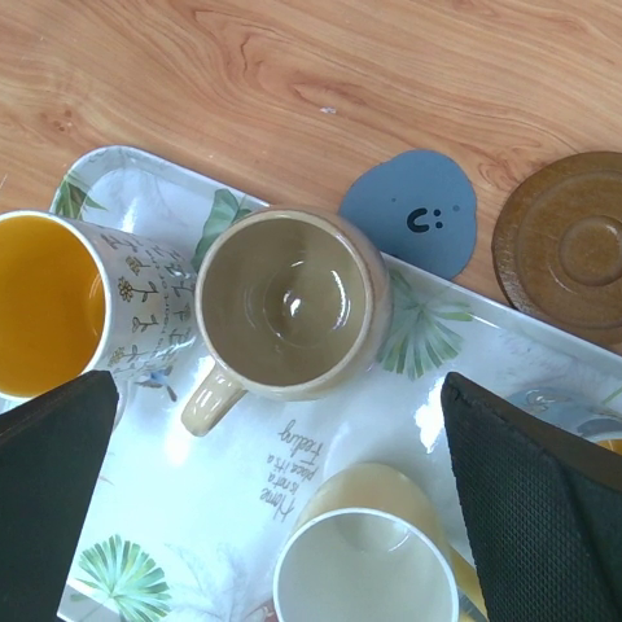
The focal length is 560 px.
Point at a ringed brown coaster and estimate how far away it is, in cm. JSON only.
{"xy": [599, 232], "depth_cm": 31.5}
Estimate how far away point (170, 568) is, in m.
0.37
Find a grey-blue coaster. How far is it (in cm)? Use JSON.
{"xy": [407, 204], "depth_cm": 33.8}
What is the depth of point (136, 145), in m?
0.37
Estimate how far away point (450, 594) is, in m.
0.23
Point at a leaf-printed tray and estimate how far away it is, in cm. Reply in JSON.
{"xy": [197, 498], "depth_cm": 36.5}
